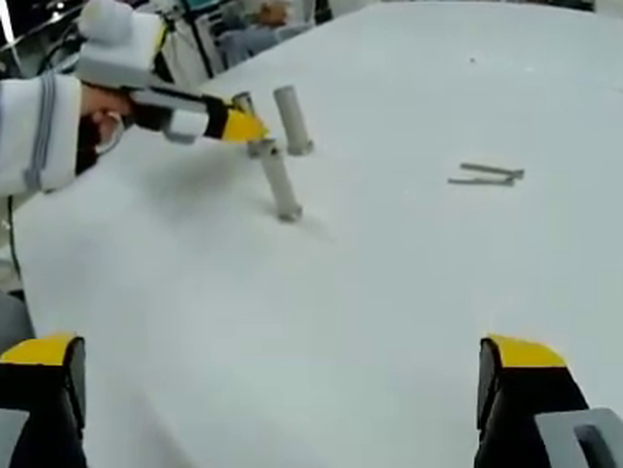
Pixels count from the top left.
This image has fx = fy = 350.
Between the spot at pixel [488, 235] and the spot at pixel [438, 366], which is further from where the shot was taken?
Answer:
the spot at pixel [488, 235]
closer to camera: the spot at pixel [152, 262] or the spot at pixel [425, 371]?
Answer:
the spot at pixel [425, 371]
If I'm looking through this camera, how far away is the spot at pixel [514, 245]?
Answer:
19.2 centimetres
